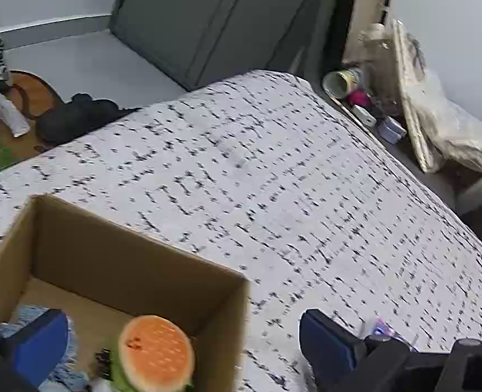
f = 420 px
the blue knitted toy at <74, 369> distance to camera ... 10.0 in
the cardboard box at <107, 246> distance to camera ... 10.3 in
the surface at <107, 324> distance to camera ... 11.5 in
